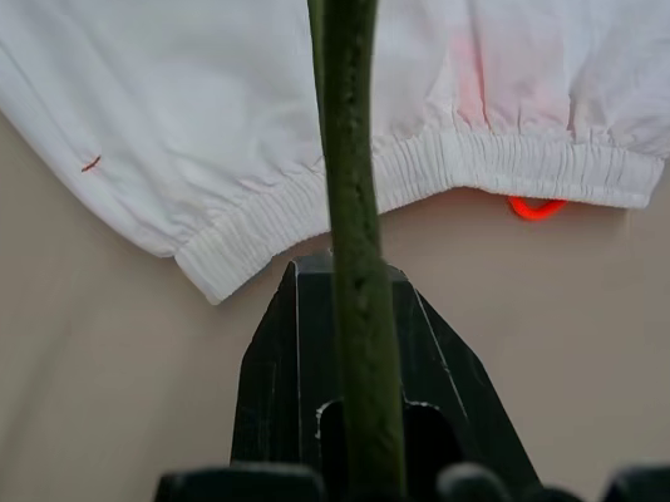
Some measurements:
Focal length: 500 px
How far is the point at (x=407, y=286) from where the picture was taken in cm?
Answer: 7.5
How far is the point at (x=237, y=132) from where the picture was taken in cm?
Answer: 18.4
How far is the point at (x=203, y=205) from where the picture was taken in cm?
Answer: 18.2
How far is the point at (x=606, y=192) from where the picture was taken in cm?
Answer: 22.2
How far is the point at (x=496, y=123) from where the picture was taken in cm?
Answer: 19.1
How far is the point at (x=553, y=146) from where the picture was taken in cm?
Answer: 20.3
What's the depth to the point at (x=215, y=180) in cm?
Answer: 18.1
